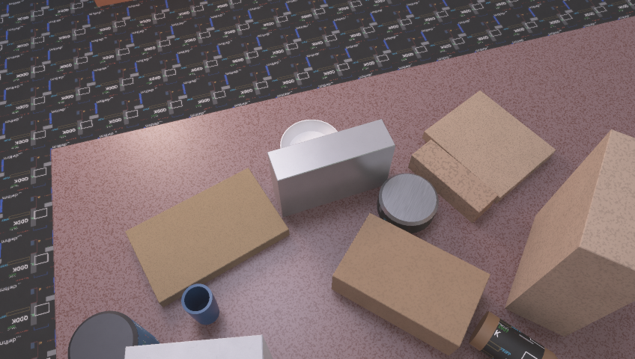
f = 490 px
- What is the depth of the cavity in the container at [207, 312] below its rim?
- 2.3 inches
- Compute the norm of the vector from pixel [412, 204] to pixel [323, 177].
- 5.3 inches
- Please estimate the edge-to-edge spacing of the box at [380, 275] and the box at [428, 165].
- 3.4 inches
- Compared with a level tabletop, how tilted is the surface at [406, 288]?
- 0°
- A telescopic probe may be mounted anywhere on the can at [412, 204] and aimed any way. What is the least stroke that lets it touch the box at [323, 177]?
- 0.2 inches
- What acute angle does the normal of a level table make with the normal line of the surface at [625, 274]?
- 90°
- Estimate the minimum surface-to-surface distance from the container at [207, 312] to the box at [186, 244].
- 0.8 inches
